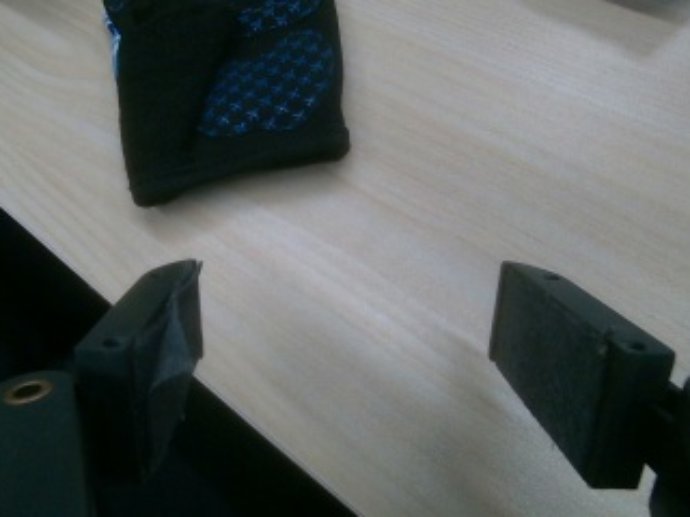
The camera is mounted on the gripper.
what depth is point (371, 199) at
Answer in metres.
About 0.144 m.
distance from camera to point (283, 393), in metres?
About 0.120 m.
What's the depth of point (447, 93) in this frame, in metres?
About 0.159 m.
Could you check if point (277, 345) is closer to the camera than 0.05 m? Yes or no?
No.
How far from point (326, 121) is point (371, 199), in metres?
About 0.032 m.
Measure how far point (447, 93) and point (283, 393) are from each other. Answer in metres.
About 0.110 m.
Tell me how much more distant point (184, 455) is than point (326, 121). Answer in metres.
About 0.053 m.
